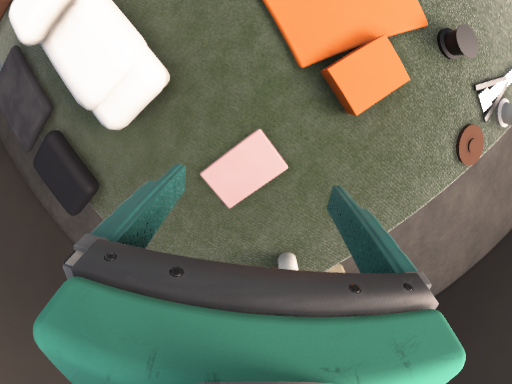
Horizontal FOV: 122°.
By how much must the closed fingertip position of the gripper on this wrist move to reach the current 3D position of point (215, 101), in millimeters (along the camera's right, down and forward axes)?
(-72, -152, 185)

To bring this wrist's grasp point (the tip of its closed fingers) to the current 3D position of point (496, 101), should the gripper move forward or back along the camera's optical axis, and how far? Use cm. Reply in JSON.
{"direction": "forward", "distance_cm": 14.0}

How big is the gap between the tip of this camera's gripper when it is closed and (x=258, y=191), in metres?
0.25

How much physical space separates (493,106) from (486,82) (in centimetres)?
6.5

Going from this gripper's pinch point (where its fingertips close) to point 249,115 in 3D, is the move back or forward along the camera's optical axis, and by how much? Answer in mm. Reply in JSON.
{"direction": "forward", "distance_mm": 194}

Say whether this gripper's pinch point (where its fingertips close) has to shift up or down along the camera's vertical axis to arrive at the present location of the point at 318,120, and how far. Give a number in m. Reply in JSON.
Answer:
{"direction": "up", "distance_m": 0.122}

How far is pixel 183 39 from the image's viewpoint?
34.8 centimetres

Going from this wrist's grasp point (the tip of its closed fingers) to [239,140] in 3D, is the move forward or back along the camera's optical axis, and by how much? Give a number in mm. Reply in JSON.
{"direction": "forward", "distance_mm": 211}

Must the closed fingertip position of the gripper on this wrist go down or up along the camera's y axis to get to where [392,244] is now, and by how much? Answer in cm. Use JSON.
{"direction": "down", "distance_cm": 3.4}

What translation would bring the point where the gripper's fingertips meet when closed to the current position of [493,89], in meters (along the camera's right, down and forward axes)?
(0.569, -0.243, 0.130)

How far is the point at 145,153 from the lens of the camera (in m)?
0.43

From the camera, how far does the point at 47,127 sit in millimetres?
399

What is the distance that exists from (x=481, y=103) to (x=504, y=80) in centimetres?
13.1

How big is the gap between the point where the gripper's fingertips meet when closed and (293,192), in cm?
25.9

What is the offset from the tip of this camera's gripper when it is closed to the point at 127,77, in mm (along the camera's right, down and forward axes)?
(-185, -159, 75)

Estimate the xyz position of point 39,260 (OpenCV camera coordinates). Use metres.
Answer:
(-1.428, 0.452, 1.090)

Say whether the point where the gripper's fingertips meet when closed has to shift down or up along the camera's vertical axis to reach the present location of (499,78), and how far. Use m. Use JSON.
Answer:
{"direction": "up", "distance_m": 0.275}

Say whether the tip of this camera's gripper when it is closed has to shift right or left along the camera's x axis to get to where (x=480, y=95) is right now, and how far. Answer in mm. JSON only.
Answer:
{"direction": "right", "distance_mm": 514}

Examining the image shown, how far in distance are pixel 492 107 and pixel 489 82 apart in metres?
0.06

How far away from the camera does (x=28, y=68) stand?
1.064ft
